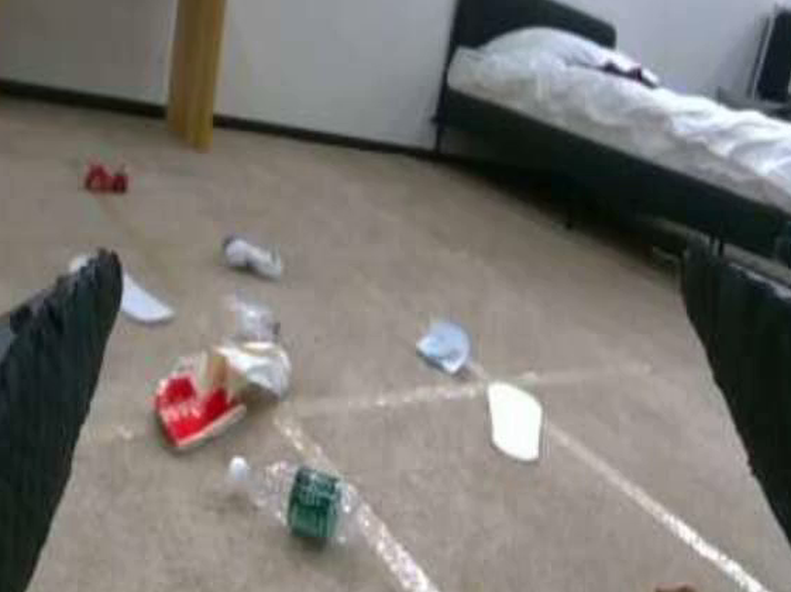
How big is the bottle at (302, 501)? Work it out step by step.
True size: about 18.4 cm
Endpoints: (228, 477), (358, 520)
Size in pixels = sqrt((358 - 228)^2 + (520 - 477)^2) = 137 px
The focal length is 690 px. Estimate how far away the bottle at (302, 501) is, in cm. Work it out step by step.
Distance from the camera = focal length * true size / size in pixels = 690 * 18.4 / 137 = 92.7 cm
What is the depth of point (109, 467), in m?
0.91
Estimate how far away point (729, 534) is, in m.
1.16
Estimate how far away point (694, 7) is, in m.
5.20
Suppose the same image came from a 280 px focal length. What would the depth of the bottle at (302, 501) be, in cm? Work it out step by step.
Distance from the camera = focal length * true size / size in pixels = 280 * 18.4 / 137 = 37.6 cm
